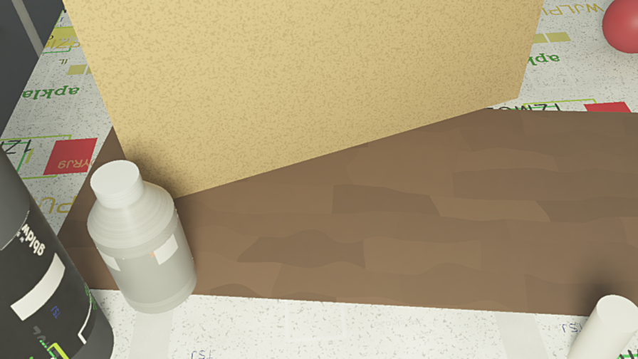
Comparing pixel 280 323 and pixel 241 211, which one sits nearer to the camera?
pixel 280 323

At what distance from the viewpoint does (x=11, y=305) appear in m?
0.306

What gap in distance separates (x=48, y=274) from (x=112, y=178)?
7.0 centimetres

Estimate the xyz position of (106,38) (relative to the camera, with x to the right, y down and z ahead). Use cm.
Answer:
(-14.3, -9.5, 38.3)

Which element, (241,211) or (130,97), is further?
(241,211)

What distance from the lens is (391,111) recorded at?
0.528m

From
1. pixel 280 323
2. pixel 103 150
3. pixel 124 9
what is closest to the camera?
pixel 124 9

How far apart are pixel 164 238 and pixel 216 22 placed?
15.6 centimetres

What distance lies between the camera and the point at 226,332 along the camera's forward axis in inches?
16.32

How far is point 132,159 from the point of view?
45.9 centimetres

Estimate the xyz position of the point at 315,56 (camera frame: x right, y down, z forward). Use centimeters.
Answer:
(-0.3, -9.8, 45.4)

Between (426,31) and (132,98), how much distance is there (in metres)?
0.245

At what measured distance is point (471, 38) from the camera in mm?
501

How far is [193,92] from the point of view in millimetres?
436

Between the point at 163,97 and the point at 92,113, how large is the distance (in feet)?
0.668

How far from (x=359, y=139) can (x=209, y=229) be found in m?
0.165

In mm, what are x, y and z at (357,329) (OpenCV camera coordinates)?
(28, 109, 412)

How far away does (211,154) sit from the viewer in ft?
1.594

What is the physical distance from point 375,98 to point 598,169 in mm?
209

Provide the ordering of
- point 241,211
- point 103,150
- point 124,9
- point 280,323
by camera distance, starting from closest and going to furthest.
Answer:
point 124,9, point 280,323, point 241,211, point 103,150

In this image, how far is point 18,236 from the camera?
29.3cm

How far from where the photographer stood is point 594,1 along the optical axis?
706mm

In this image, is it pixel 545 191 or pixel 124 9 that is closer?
pixel 124 9
